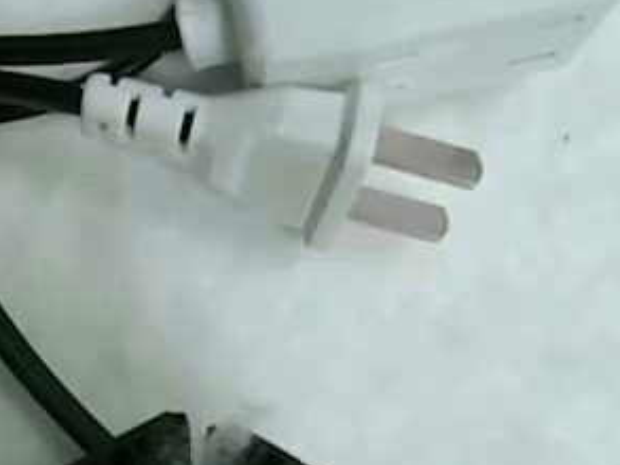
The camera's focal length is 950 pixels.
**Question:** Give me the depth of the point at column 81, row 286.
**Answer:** 13.7 centimetres

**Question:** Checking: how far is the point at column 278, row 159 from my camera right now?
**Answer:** 13.1 centimetres

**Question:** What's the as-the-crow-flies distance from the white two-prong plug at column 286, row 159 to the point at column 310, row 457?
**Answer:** 4.3 centimetres

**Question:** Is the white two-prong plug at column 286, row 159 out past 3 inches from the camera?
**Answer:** Yes

